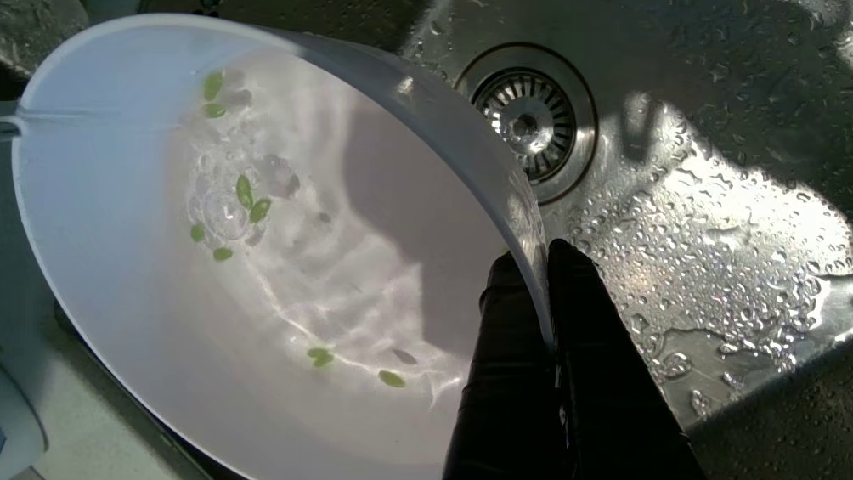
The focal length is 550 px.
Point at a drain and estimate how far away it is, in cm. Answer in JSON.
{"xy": [519, 82], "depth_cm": 37.9}
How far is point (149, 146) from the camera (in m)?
0.148
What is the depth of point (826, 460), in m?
0.365
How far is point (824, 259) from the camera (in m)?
0.353
